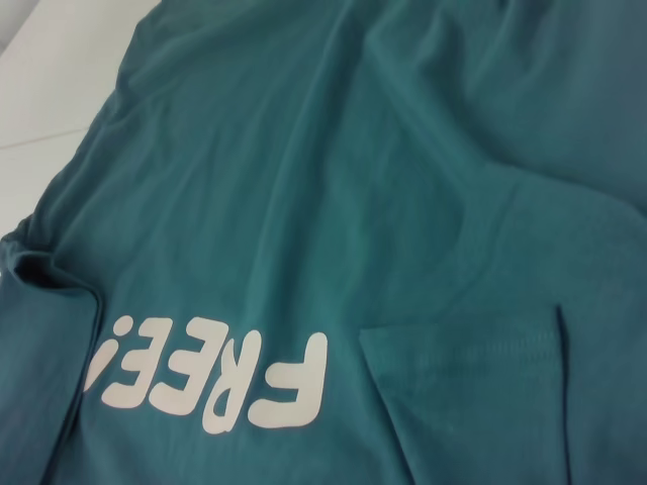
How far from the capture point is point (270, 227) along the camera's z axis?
348 mm

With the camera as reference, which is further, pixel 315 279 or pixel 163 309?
pixel 163 309

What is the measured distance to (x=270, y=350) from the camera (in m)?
0.30

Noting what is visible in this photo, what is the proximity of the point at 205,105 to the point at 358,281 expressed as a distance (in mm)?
247

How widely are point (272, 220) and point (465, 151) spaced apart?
11.5 centimetres

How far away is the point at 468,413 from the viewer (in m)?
0.23

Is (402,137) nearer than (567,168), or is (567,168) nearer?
(567,168)

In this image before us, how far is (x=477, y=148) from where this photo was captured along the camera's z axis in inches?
11.99

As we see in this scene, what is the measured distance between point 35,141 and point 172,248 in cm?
31.4

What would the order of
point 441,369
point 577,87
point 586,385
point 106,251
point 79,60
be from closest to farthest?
point 586,385 → point 441,369 → point 577,87 → point 106,251 → point 79,60

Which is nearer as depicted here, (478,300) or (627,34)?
(478,300)

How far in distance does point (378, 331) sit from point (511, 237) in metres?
0.07

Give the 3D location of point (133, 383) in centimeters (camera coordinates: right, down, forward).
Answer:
(-11.0, 7.8, 34.9)

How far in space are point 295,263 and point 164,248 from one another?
0.12 m

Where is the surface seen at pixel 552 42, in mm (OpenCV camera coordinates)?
(118, -107, 328)

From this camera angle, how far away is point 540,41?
33.2 centimetres

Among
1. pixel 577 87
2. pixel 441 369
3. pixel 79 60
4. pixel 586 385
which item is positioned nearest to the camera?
pixel 586 385

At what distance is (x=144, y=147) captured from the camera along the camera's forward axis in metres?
0.49

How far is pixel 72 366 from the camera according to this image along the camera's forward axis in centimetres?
37.8

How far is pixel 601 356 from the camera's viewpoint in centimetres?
21.9

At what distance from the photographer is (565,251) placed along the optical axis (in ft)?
0.82

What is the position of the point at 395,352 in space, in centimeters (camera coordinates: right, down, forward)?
(2.9, 4.7, 26.8)

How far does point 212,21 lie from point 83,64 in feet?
0.68
